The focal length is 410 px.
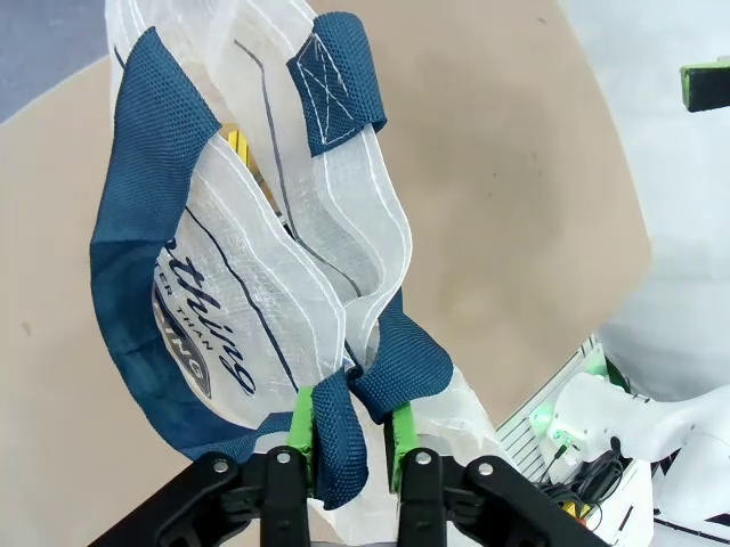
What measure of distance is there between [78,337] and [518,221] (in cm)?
49.8

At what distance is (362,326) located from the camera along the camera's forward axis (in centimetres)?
12.5

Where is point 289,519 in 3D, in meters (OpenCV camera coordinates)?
(-0.015, 0.049, 0.073)

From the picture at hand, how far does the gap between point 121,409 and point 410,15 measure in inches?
20.34

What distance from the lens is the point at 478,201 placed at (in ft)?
1.486

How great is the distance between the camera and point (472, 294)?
1.514 feet

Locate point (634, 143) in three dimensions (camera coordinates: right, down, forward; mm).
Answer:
(552, -279, 685)

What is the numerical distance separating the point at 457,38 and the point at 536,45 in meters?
0.138

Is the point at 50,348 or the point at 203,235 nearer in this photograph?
the point at 203,235

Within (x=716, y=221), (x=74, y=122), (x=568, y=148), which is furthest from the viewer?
(x=716, y=221)

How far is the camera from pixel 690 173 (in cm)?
64.8

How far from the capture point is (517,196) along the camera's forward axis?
0.473m

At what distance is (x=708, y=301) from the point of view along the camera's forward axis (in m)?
0.845

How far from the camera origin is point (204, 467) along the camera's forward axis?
3.46 inches

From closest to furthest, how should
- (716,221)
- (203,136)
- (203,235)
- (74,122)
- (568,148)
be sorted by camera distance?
(203,136) → (203,235) → (74,122) → (568,148) → (716,221)

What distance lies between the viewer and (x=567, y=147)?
1.644 ft

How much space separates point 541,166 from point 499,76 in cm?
12.7

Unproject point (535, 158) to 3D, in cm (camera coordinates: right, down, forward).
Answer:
(21.7, -15.3, 48.0)

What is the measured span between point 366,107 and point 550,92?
49.9 cm

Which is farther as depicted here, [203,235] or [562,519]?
[203,235]

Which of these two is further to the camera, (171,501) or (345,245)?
(345,245)

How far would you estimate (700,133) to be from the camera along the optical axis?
1.839ft

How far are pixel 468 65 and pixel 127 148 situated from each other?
17.03 inches
